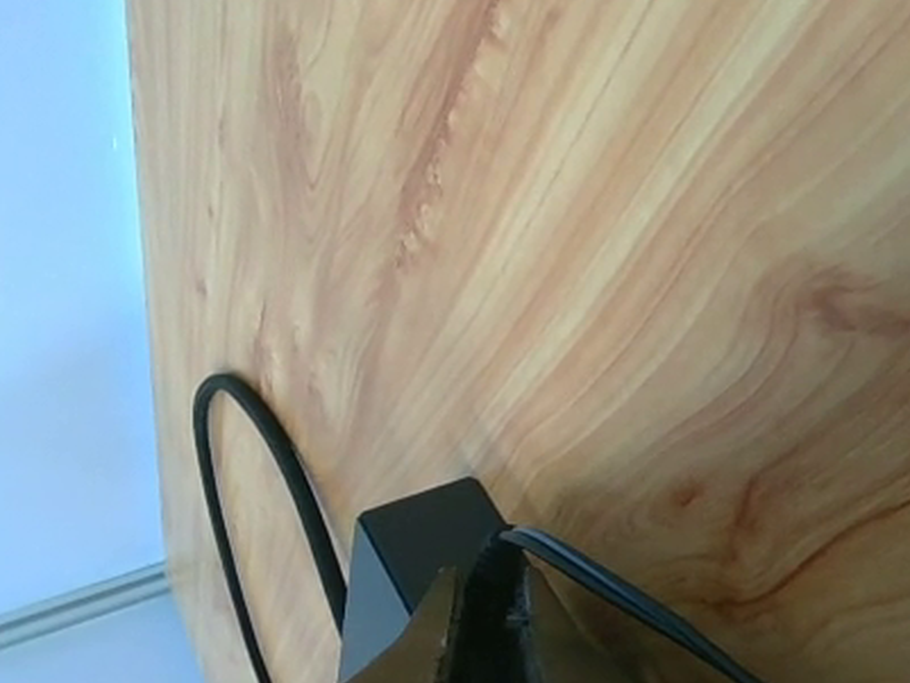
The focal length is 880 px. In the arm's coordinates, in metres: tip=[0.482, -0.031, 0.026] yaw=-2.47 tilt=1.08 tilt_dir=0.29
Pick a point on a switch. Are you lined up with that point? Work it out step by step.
Switch: at (411, 557)
Spot straight below the gripper: (554, 569)
Offset right in the picture ~ -0.017 m
Offset up in the picture ~ -0.001 m
Picture right, in the arm's axes = (cos(yaw), sin(yaw)) = (cos(-2.47), sin(-2.47)) = (-0.783, -0.622)
Picture up, in the arm's axes = (-sin(yaw), cos(yaw)) = (0.622, -0.783)
Move = offset right * picture right + offset up * picture up = -0.017 * (-0.783, -0.622) + (-0.001) * (0.622, -0.783) = (0.013, 0.011) m
Target = tip + move = (0.482, -0.031) + (0.013, 0.011) = (0.495, -0.020) m
Distance to move = sqrt(0.013**2 + 0.011**2) = 0.017 m
Lined up (within 0.02 m)? 0.017 < 0.02, so yes
